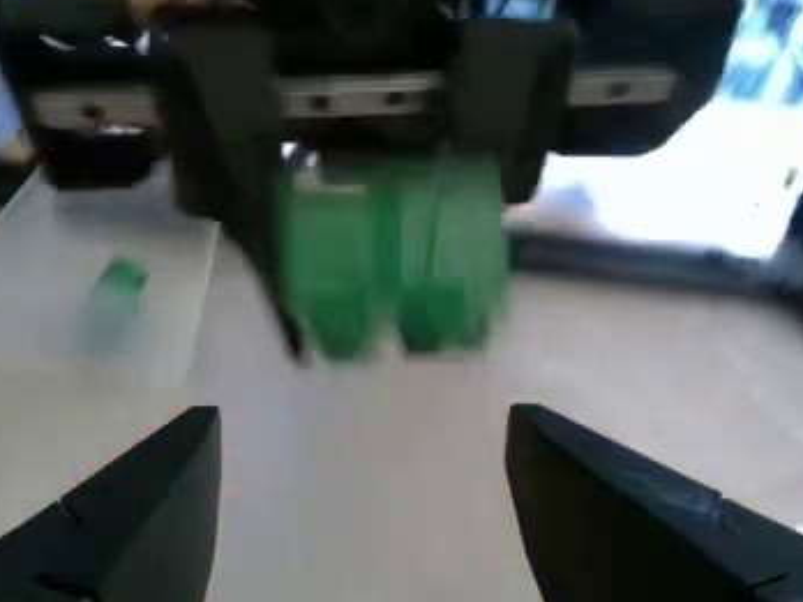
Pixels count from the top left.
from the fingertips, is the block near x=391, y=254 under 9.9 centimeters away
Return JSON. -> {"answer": true}
